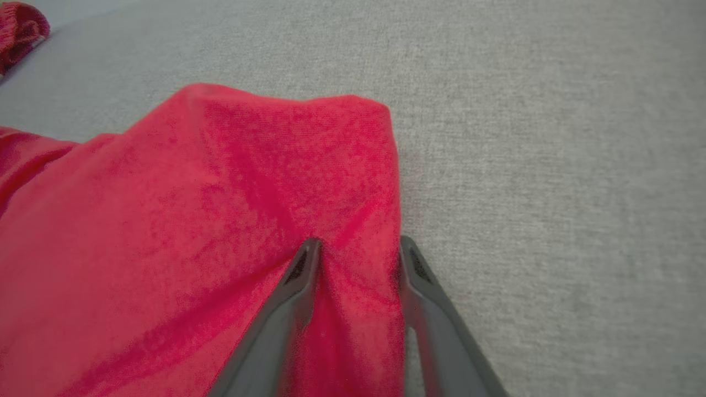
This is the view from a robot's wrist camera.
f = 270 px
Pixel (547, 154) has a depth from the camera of 10.1 centimeters.
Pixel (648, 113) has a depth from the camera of 10.0 centimeters.
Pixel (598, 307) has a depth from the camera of 7.9 centimeters.
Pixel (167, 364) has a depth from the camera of 9.6 centimeters.
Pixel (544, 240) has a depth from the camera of 8.9 centimeters.
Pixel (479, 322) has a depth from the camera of 8.4 centimeters.
